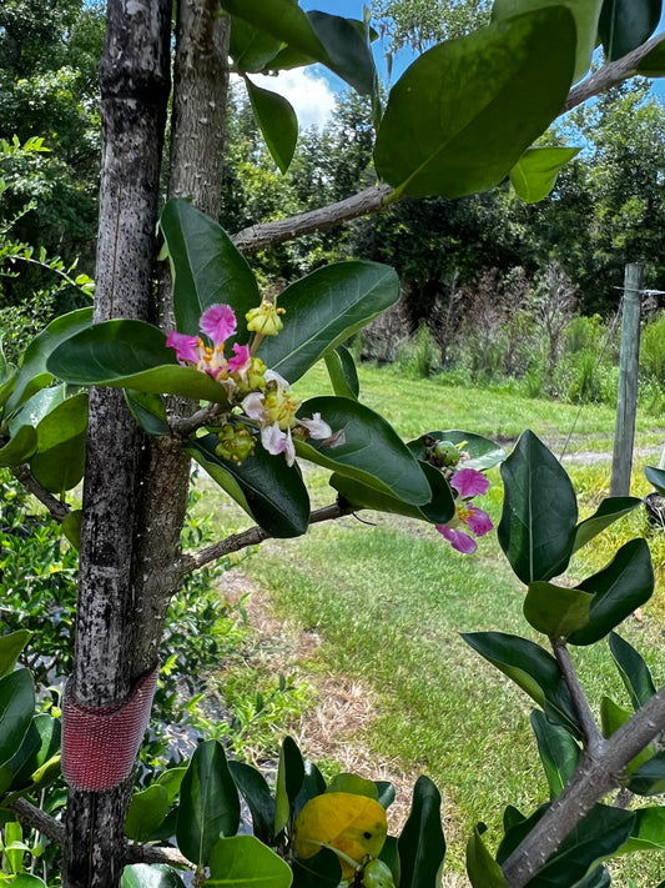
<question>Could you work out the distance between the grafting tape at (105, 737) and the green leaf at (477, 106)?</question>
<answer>~29.3 cm</answer>
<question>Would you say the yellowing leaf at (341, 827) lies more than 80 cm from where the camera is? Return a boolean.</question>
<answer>False</answer>
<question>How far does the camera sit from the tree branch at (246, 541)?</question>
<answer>~47.3 cm</answer>
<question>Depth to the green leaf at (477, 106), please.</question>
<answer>~38.7 cm</answer>
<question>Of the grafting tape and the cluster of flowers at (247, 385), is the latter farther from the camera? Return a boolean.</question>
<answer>False</answer>
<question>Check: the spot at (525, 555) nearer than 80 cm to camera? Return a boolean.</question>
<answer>True</answer>
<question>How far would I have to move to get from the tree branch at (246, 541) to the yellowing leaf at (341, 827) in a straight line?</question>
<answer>~12.7 cm</answer>
